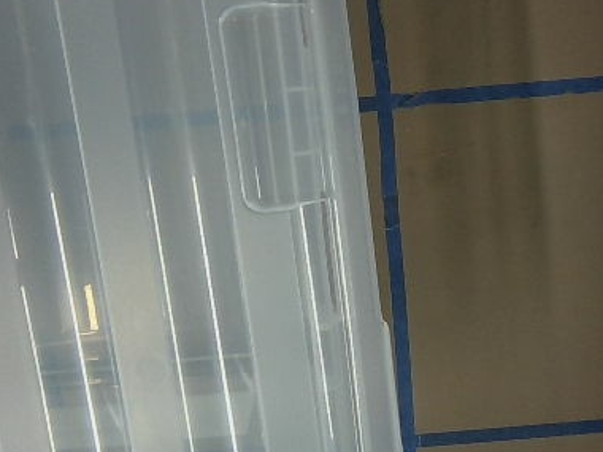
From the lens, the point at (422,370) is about 51.2 cm away.
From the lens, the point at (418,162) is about 49.0 cm away.
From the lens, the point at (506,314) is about 50.0 cm away.
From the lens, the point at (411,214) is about 49.5 cm away.
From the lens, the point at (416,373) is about 51.3 cm away.
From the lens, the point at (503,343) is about 50.3 cm away.
